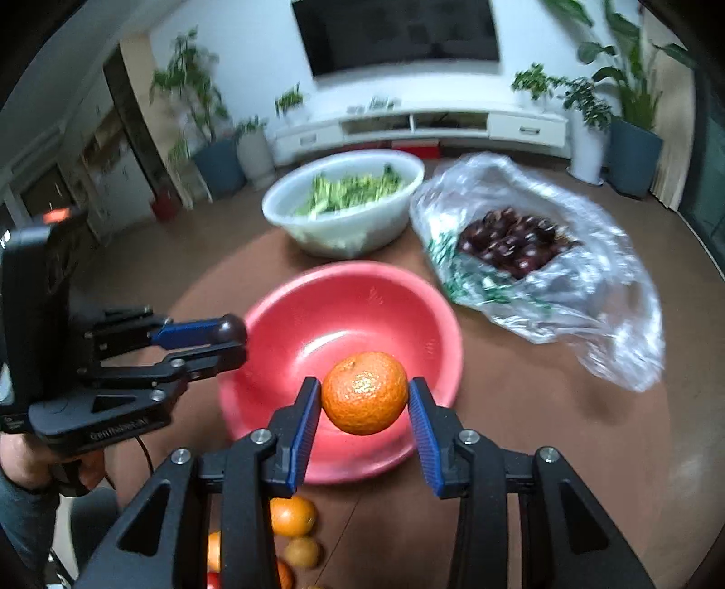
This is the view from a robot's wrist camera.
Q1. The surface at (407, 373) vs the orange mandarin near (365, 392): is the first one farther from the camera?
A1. Yes

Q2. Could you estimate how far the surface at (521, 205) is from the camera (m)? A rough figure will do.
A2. 0.28

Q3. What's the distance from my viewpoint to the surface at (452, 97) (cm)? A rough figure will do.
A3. 143

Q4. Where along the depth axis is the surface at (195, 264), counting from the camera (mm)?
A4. 1486

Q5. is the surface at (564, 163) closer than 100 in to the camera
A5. Yes

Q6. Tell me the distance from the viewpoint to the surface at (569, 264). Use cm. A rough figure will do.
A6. 20

